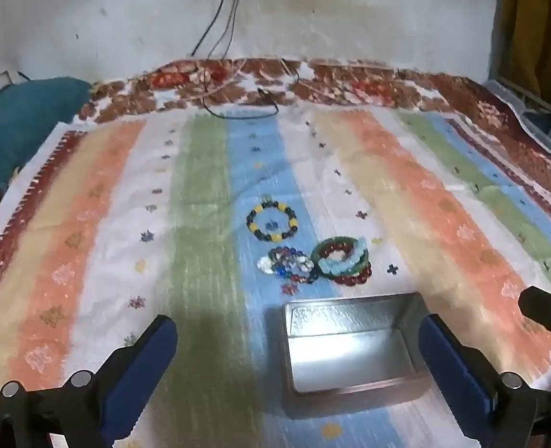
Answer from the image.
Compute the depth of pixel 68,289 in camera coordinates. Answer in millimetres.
About 322 mm.
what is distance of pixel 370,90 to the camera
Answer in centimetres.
About 89.9 cm.
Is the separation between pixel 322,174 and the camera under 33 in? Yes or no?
Yes.
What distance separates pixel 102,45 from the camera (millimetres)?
About 795 mm.
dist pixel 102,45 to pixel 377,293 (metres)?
About 1.151 m.
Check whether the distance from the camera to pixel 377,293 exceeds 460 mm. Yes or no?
No.
